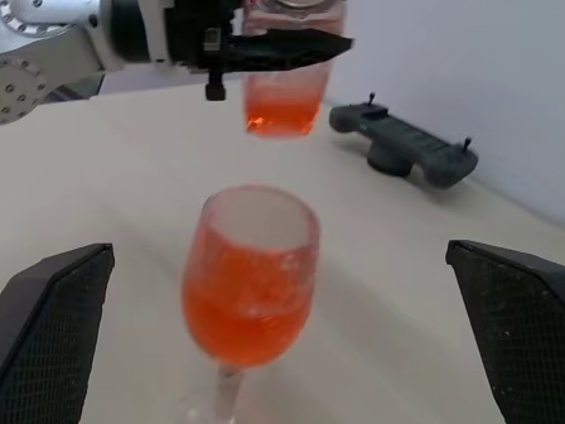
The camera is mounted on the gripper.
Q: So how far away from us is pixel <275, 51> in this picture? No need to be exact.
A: Approx. 30cm.
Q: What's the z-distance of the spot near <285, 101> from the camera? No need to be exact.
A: Approx. 34cm.
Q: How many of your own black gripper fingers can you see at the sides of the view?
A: I can see two of my gripper fingers.
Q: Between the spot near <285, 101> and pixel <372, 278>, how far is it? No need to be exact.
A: Approx. 23cm.
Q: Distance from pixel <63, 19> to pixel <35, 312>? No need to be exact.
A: Approx. 26cm.
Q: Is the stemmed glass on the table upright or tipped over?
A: Standing upright
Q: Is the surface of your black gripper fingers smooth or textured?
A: Textured
